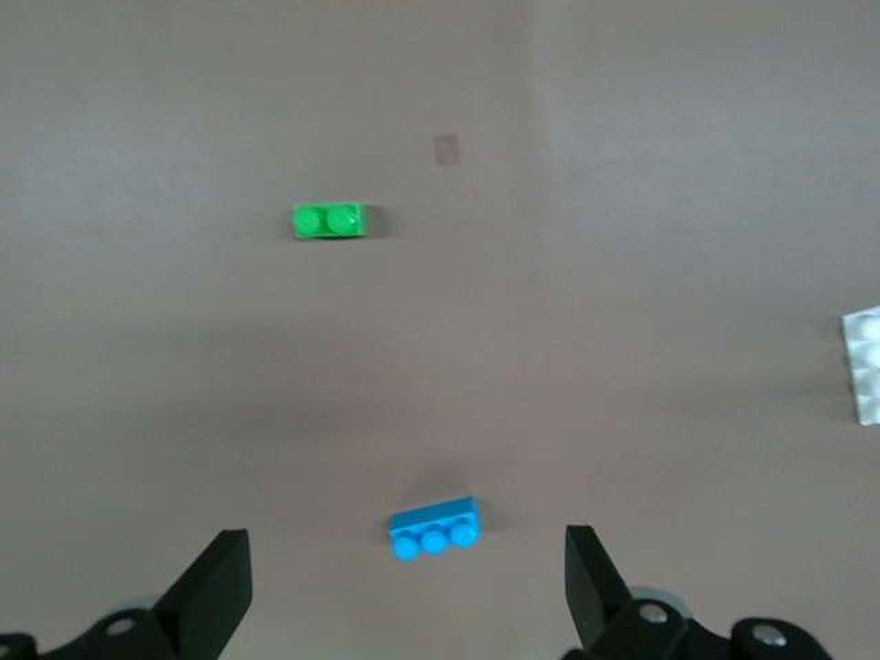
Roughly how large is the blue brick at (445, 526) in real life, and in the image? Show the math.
Real size: about 9.5 cm
Edge pixels: (391, 539), (478, 519)
Size in the image = sqrt((478 - 391)^2 + (539 - 519)^2) = 89 px
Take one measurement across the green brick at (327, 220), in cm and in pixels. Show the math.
Real size: about 6.8 cm
Edge pixels: (293, 220), (365, 220)
Size in the image = 365 - 293 = 72 px
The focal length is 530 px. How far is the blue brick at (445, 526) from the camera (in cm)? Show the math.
Distance = focal length * real size / size in the image = 530 * 9.5 / 89 = 56.6 cm
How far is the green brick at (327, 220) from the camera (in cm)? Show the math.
Distance = focal length * real size / size in the image = 530 * 6.8 / 72 = 50.1 cm
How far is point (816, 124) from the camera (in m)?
0.528
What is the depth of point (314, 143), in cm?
53.7
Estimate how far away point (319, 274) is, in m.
0.561
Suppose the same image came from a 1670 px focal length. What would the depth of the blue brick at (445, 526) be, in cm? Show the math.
Distance = focal length * real size / size in the image = 1670 * 9.5 / 89 = 178.3 cm
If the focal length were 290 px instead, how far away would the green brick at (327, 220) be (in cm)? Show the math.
Distance = focal length * real size / size in the image = 290 * 6.8 / 72 = 27.4 cm
